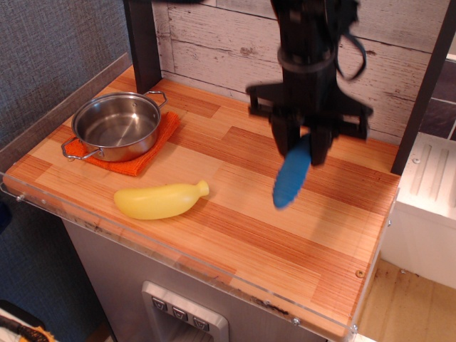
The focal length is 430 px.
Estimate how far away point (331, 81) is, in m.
0.35
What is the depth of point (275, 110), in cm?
36.0
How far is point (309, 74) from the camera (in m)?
0.31
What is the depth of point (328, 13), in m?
0.27
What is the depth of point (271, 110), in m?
0.36
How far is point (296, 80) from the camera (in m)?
0.32
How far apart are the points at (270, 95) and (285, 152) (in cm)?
6.0
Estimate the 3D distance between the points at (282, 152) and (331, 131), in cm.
5.9
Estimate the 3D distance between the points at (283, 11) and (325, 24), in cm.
2.9
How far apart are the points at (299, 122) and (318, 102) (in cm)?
3.6
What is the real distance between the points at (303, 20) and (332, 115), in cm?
9.0
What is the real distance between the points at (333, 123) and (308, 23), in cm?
9.2
